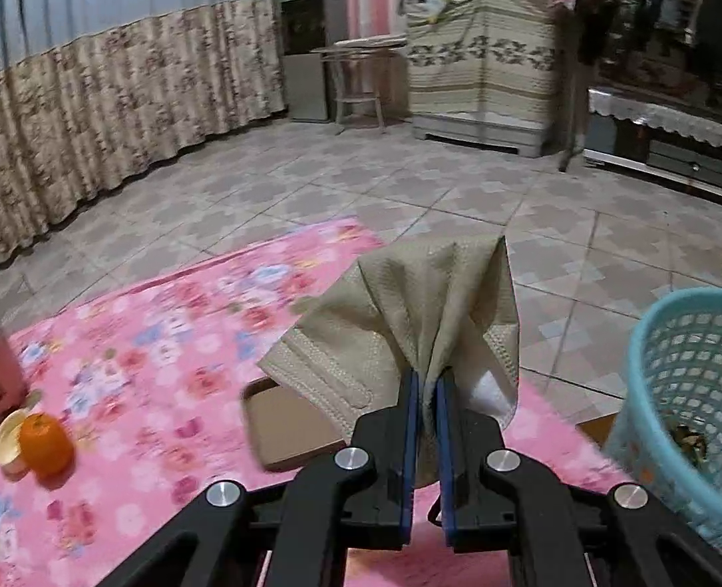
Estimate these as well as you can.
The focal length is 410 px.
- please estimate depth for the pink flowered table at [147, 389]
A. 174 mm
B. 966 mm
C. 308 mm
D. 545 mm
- C
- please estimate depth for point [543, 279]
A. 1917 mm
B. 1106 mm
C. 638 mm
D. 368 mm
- B
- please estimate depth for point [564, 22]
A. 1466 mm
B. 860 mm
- A
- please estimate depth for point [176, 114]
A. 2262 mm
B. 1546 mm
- A
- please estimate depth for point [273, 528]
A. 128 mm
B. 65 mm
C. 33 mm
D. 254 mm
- B
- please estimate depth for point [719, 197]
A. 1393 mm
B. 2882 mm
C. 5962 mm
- A
